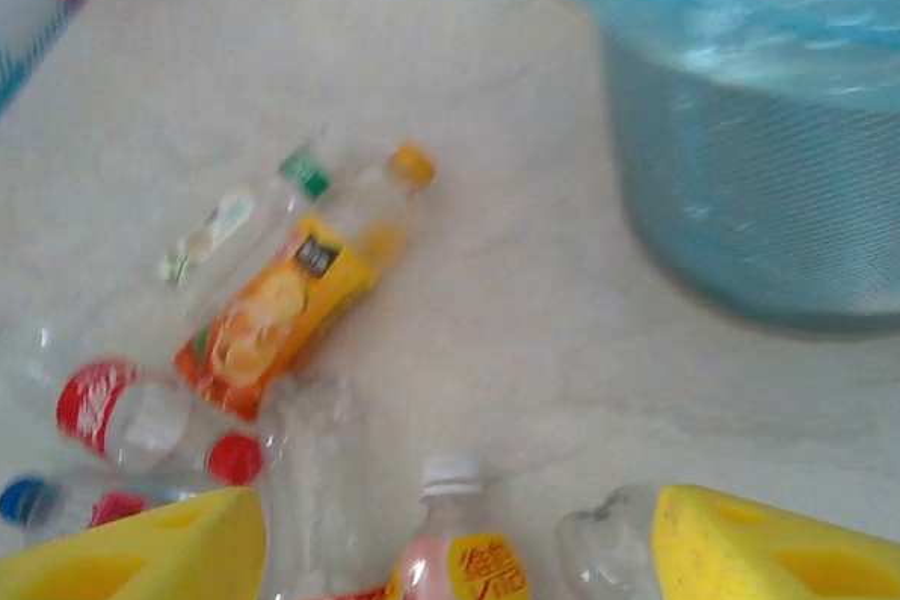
Prompt: Would the centre of the photo get closer to the loose red cap at (236,458) if the loose red cap at (236,458) were nudged slightly rightward?
Response: yes

Prompt: To look directly at the loose red cap at (236,458), should a person sharing the camera's viewpoint turn right or left?
Response: left

Prompt: If you flipped this picture across its vertical axis, on which side of the red-labelled bottle at (115,413) would the pink bottle at (462,581) be: right or left?
Response: left

Prompt: Moving the red-labelled bottle at (115,413) away from the photo's centre by pushing: which side is the pusher on, left or right?
Response: right

